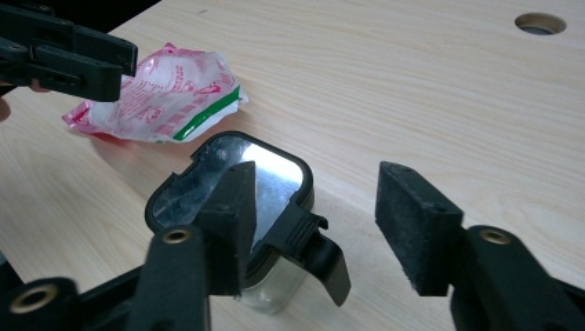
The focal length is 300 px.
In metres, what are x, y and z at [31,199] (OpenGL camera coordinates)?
(-0.254, -0.033, -0.289)

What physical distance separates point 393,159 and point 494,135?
0.299ft

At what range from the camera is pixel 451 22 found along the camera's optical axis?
1.212 ft

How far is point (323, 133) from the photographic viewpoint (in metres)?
0.288

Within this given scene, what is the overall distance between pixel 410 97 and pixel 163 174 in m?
0.254

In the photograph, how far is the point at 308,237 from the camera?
0.440ft

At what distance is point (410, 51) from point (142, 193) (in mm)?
324

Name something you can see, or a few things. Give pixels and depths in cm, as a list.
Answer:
- container (275,175): 15.9 cm
- bag (166,97): 28.1 cm

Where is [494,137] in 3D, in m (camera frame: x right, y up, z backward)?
(0.176, 0.024, -0.258)

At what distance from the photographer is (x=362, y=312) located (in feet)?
0.627

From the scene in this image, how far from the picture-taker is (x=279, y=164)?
0.534 feet

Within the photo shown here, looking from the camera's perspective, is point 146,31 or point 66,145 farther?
point 146,31

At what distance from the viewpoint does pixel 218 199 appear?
0.076m

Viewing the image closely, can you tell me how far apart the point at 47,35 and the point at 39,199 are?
0.178 metres

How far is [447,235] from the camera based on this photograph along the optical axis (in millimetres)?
71

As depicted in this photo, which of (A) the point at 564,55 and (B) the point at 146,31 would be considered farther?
(B) the point at 146,31

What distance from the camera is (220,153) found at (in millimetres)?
172

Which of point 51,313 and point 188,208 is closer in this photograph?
point 51,313
